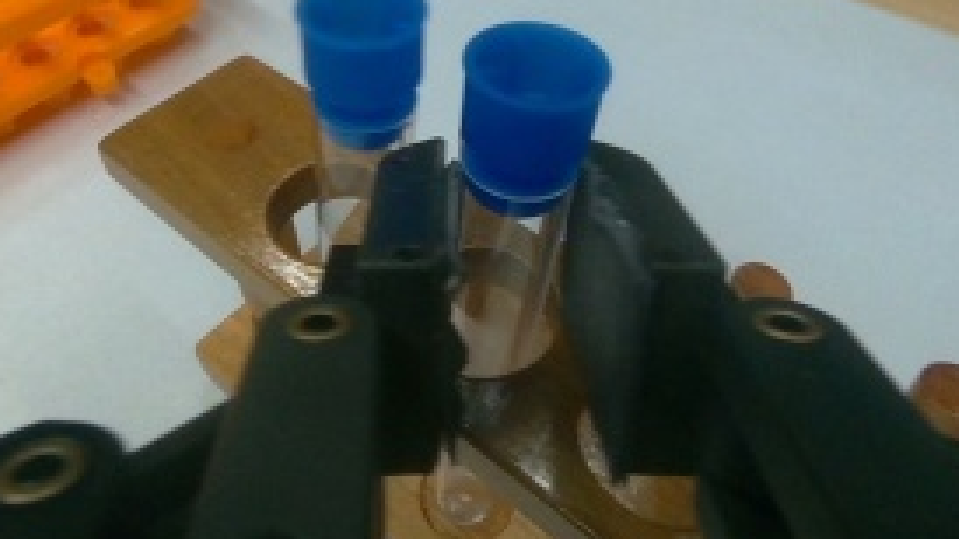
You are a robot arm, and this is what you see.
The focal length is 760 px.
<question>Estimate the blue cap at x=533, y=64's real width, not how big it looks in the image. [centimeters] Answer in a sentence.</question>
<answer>My estimate is 1.2 centimeters.</answer>
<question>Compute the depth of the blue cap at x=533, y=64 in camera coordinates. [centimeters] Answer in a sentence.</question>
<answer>That's 7.5 centimeters.</answer>
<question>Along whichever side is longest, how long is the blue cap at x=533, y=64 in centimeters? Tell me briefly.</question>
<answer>Roughly 1.9 centimeters at its longest.</answer>
